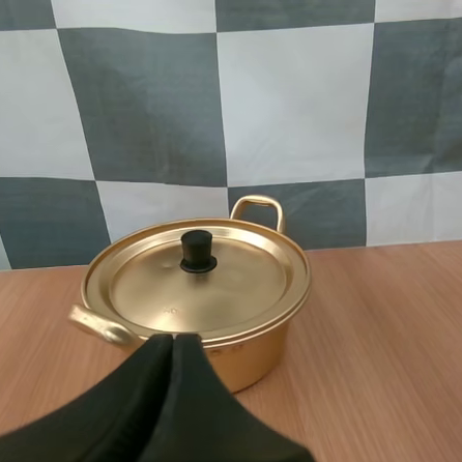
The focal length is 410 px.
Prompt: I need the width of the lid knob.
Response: About 2.1 centimetres

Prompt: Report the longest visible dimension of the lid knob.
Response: About 3.3 centimetres

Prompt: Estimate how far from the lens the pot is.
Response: About 29.7 centimetres

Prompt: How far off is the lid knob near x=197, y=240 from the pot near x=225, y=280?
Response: About 3.6 centimetres

